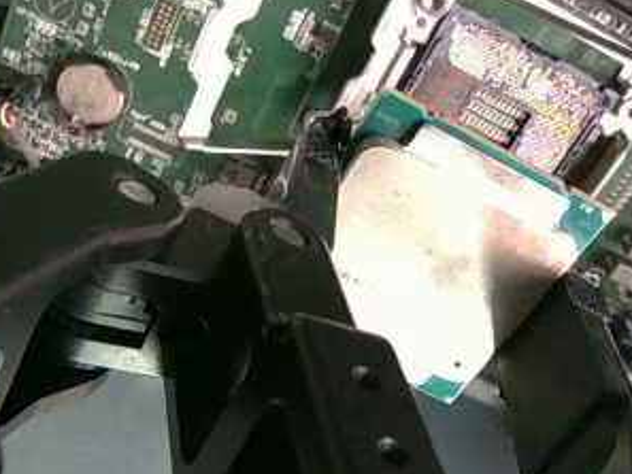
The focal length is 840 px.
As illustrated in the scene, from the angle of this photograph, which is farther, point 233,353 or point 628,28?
point 628,28

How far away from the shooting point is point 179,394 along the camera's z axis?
0.374 ft

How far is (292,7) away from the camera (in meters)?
0.252

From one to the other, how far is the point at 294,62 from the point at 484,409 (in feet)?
0.473

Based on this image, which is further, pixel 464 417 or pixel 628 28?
pixel 464 417

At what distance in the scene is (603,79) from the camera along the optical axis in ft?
0.831

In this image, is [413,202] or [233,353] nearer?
[233,353]

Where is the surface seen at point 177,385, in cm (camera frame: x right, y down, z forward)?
(-1.9, 2.0, 11.5)

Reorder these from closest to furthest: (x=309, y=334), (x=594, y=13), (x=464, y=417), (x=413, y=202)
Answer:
(x=309, y=334) → (x=413, y=202) → (x=594, y=13) → (x=464, y=417)

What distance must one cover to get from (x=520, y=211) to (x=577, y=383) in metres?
0.033

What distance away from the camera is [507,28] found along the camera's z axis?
24.6 cm

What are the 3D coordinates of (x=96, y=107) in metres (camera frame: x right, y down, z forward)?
(-0.067, -0.039, 0.266)

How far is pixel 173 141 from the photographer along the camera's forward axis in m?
0.276

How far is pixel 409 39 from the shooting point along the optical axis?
0.814 feet

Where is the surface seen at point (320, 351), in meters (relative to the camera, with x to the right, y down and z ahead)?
(0.001, 0.012, 0.090)

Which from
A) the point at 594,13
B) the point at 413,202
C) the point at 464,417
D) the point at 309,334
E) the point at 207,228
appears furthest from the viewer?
the point at 464,417

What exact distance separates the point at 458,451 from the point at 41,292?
0.216 meters

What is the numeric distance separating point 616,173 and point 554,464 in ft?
0.539

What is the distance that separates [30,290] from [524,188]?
9.2 centimetres

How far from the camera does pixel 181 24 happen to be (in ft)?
0.844

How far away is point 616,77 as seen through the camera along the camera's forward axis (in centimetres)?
25.3

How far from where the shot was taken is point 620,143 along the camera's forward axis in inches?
10.27

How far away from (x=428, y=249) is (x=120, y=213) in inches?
2.47
